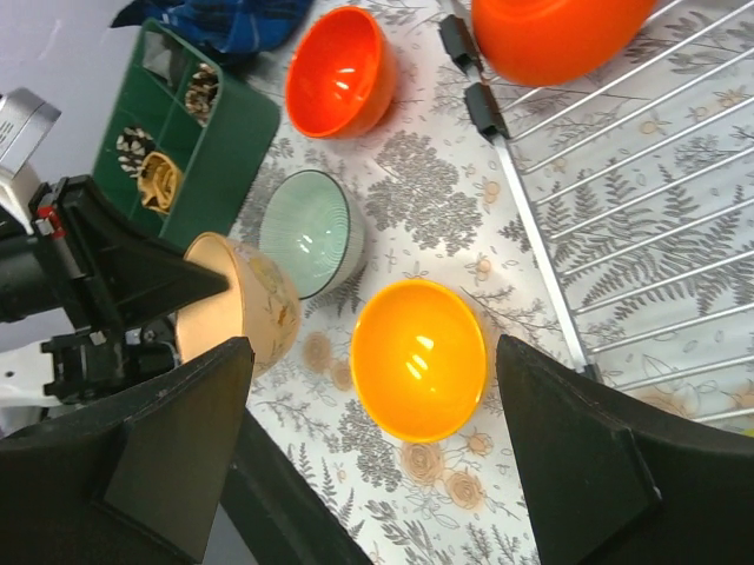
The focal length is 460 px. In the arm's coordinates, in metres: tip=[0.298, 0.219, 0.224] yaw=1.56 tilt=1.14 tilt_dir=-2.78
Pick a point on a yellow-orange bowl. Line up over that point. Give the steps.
Yellow-orange bowl: pixel (417, 344)
Going straight down, the gripper lands at: (565, 349)
Error right in the image ~ -0.105 m
Error up in the image ~ 0.004 m
Image right, in the arm's axes = (cos(yaw), sin(yaw)) = (cos(1.56), sin(1.56)) = (0.011, 1.000)
Image up, in the arm's axes = (-sin(yaw), cos(yaw)) = (-1.000, 0.011)
Move = error right * image right + error up * image up = -0.105 * (0.011, 1.000) + 0.004 * (-1.000, 0.011) = (-0.005, -0.105) m
Goal = tip + move = (0.298, 0.219) + (-0.005, -0.105) = (0.293, 0.114) m
Length of the move = sqrt((-0.005)**2 + (-0.105)**2) = 0.105 m
Already lined up (within 0.02 m)? 0.105 >= 0.02, so no
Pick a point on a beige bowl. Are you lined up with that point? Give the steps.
Beige bowl: pixel (260, 311)
Going straight down, the gripper lands at: (565, 349)
Error right in the image ~ -0.134 m
Error up in the image ~ 0.022 m
Image right, in the arm's axes = (cos(yaw), sin(yaw)) = (cos(1.56), sin(1.56)) = (0.011, 1.000)
Image up, in the arm's axes = (-sin(yaw), cos(yaw)) = (-1.000, 0.011)
Move = error right * image right + error up * image up = -0.134 * (0.011, 1.000) + 0.022 * (-1.000, 0.011) = (-0.023, -0.134) m
Goal = tip + move = (0.298, 0.219) + (-0.023, -0.134) = (0.275, 0.085) m
Length of the move = sqrt((-0.023)**2 + (-0.134)**2) = 0.136 m
Lined up (within 0.02 m)? 0.136 >= 0.02, so no
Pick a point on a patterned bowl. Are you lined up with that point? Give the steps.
Patterned bowl: pixel (312, 232)
Going straight down, the gripper lands at: (565, 349)
Error right in the image ~ -0.222 m
Error up in the image ~ 0.111 m
Image right, in the arm's axes = (cos(yaw), sin(yaw)) = (cos(1.56), sin(1.56)) = (0.011, 1.000)
Image up, in the arm's axes = (-sin(yaw), cos(yaw)) = (-1.000, 0.011)
Move = error right * image right + error up * image up = -0.222 * (0.011, 1.000) + 0.111 * (-1.000, 0.011) = (-0.113, -0.221) m
Goal = tip + move = (0.298, 0.219) + (-0.113, -0.221) = (0.185, -0.002) m
Length of the move = sqrt((-0.113)**2 + (-0.221)**2) = 0.248 m
Lined up (within 0.02 m)? 0.248 >= 0.02, so no
